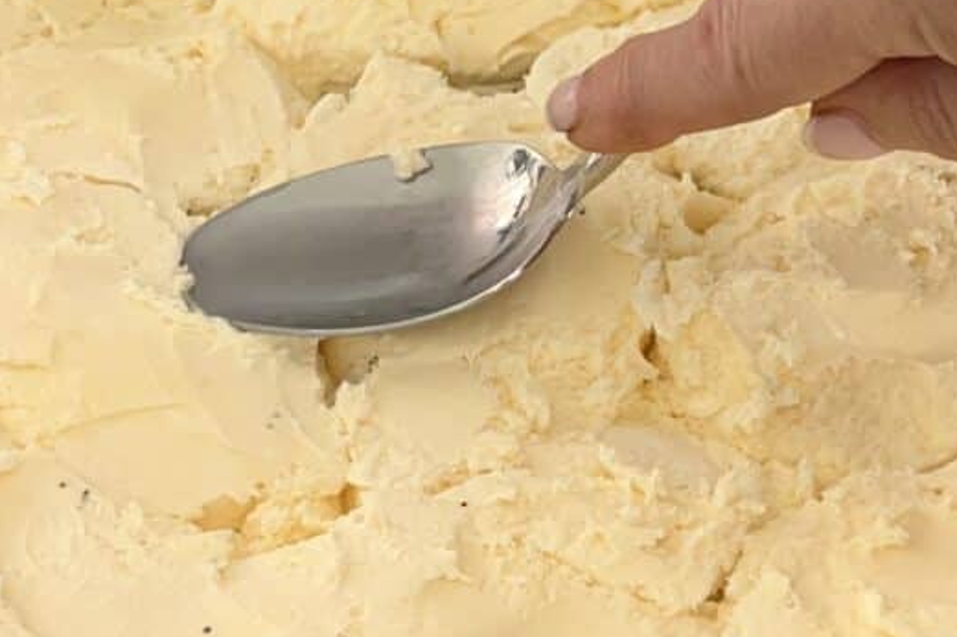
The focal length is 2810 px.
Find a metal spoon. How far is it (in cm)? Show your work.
Pixel: (385, 238)
Edge pixels: (192, 288), (619, 166)
Apparent size = √((619 − 192)² + (288 − 166)²) = 444 px
Physical size ≈ 7.6 cm
Depth = focal length × physical size / apparent size = 2810 × 7.6 / 444 = 48.1 cm
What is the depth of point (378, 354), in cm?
48.3
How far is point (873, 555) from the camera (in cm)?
45.4
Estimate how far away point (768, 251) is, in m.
0.487
